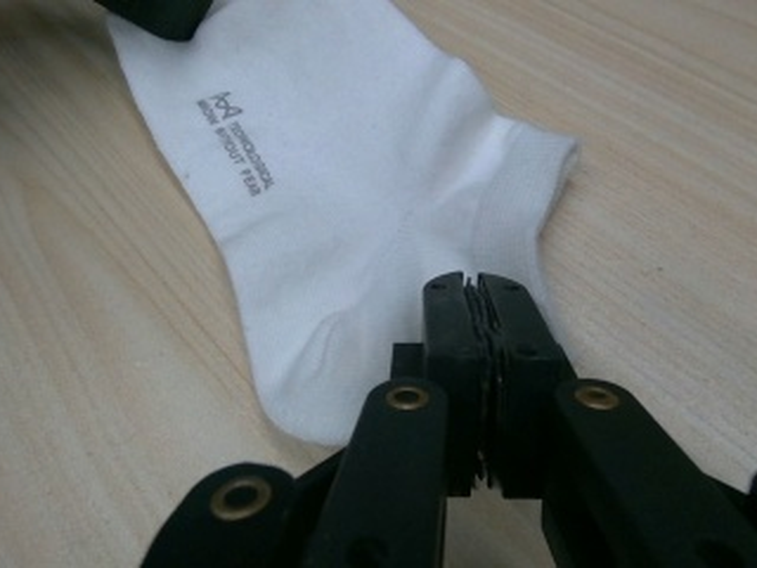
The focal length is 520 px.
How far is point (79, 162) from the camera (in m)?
0.152
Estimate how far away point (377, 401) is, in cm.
6.8
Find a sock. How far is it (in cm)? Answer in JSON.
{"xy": [367, 185], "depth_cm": 12.0}
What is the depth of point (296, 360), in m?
0.097
